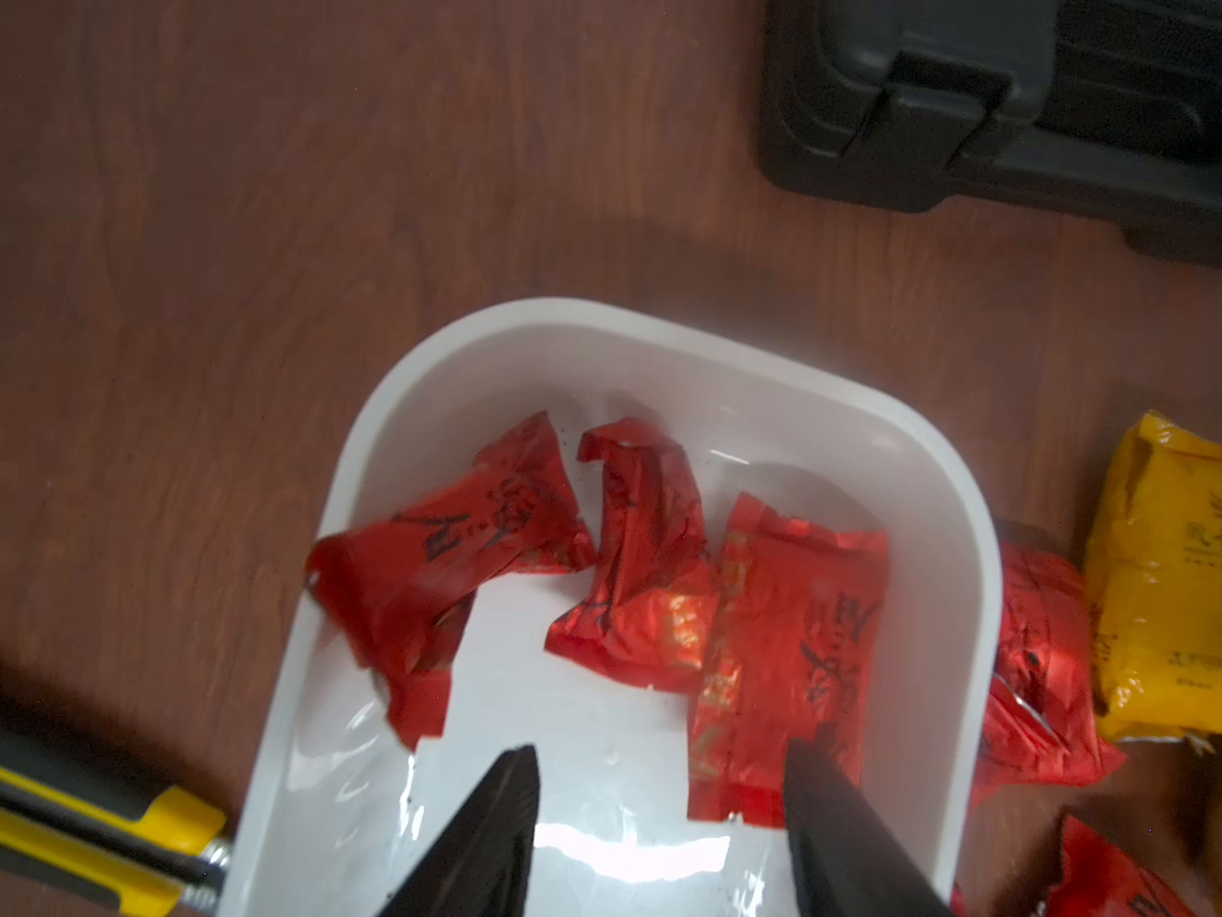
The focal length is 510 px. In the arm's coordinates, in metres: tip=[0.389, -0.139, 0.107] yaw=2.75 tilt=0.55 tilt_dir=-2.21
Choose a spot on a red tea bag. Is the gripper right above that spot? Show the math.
Red tea bag: pixel (633, 632)
Spot straight below the gripper: (636, 656)
Error right in the picture ≈ -0.001 m
Error up in the picture ≈ 0.007 m
Picture right, in the arm's axes = (cos(yaw), sin(yaw)) = (cos(2.75), sin(2.75)) = (-0.924, 0.382)
Picture up, in the arm's axes = (-sin(yaw), cos(yaw)) = (-0.382, -0.924)
Move = error right * picture right + error up * picture up = -0.001 * (-0.924, 0.382) + 0.007 * (-0.382, -0.924) = (-0.002, -0.007) m
Target = tip + move = (0.389, -0.139) + (-0.002, -0.007) = (0.387, -0.146) m
Length of the move = sqrt((-0.002)^2 + (-0.007)^2) = 0.007 m
Lined up (within 0.02 m)? 0.007 < 0.02, so yes
